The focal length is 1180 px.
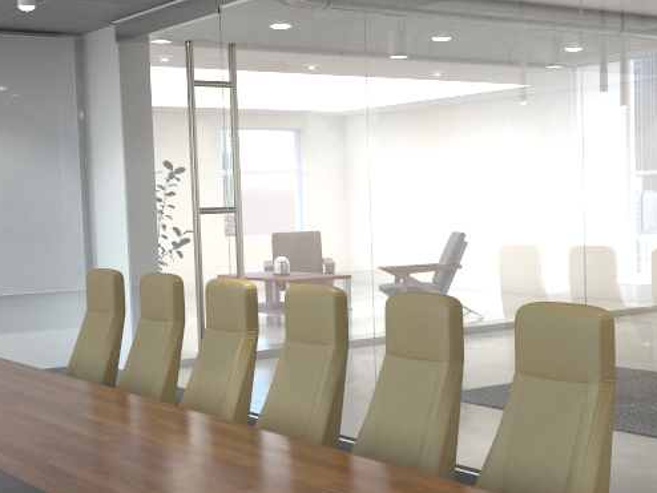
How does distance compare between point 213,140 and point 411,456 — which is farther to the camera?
point 213,140

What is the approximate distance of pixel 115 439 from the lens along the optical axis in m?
4.55

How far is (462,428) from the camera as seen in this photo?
725 cm

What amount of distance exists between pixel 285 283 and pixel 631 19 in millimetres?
3803

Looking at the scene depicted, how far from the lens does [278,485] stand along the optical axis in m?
3.69

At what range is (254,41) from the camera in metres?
9.15

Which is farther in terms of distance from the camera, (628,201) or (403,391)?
(628,201)

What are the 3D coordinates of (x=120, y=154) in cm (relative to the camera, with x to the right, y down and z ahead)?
(-197, -87, 1143)

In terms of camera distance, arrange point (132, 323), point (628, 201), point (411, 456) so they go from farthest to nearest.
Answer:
1. point (132, 323)
2. point (628, 201)
3. point (411, 456)

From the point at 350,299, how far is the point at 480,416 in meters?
1.52

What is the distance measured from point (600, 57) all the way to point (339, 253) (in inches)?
108

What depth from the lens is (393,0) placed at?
7651mm

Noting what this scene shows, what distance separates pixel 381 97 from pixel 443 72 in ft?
2.20

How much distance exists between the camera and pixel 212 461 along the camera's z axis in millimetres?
4078

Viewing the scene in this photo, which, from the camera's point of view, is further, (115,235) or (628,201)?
(115,235)

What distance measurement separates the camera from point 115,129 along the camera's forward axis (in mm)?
11498

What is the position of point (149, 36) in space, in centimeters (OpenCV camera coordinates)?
(-157, -185, 1068)

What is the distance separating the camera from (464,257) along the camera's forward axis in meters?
7.16

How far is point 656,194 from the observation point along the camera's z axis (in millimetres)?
5867

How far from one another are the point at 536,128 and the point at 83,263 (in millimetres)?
6504

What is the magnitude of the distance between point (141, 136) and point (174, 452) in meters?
6.99

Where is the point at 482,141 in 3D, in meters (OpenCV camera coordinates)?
(0.91, -0.62, 6.98)

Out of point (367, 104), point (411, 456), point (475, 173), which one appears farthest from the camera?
point (367, 104)
